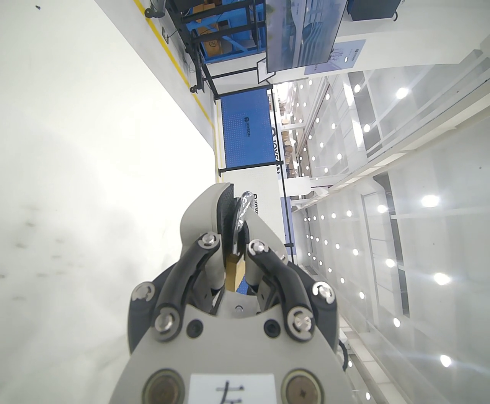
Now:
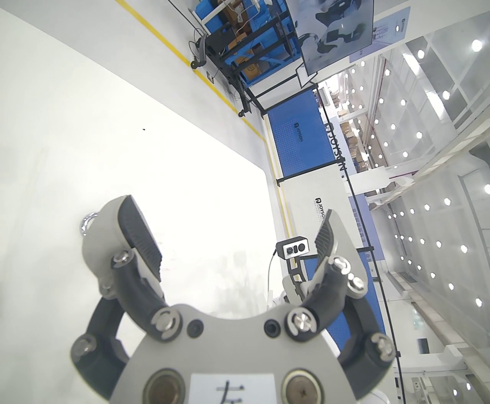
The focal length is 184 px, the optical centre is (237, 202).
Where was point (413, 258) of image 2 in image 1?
[317, 255]
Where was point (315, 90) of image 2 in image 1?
[269, 91]
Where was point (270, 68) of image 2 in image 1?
[232, 52]
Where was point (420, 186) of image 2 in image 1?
[331, 197]
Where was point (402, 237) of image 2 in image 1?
[311, 237]
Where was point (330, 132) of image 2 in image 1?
[274, 136]
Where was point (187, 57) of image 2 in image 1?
[142, 2]
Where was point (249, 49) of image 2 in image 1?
[215, 22]
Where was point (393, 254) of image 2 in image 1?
[303, 250]
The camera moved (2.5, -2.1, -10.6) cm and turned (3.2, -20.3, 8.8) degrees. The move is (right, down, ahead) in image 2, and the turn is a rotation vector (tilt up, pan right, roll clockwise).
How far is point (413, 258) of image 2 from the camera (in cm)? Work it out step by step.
In image 1: (317, 255)
Lens distortion: too large to triangulate
Estimated depth ≈ 503.4 cm
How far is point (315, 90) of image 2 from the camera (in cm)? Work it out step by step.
In image 1: (269, 91)
Lens distortion: small
Without the rotation = (269, 91) rotated by (-3.2, 20.3, -8.8) degrees = (322, 84)
Disparity in x = 322 − 315 = 7 px, too small to triangulate
Estimated depth ≈ 321.6 cm
